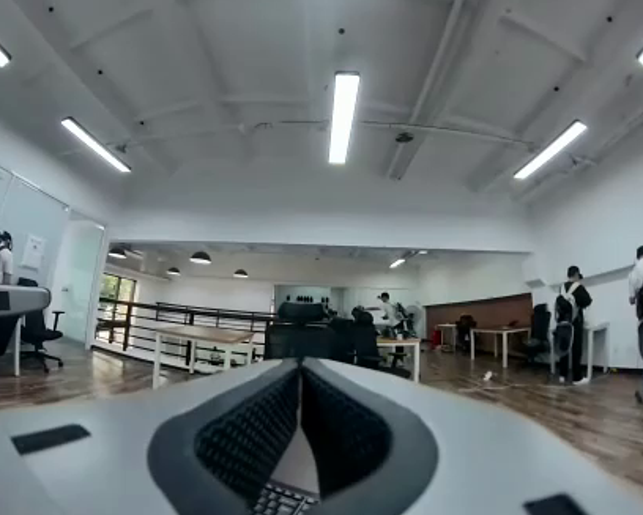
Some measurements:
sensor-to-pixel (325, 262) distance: 16.2 ft
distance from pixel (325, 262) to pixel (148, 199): 12.0 ft
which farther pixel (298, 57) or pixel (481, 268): Pixel (481, 268)
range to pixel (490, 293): 15.0 ft
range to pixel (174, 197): 11.9 ft
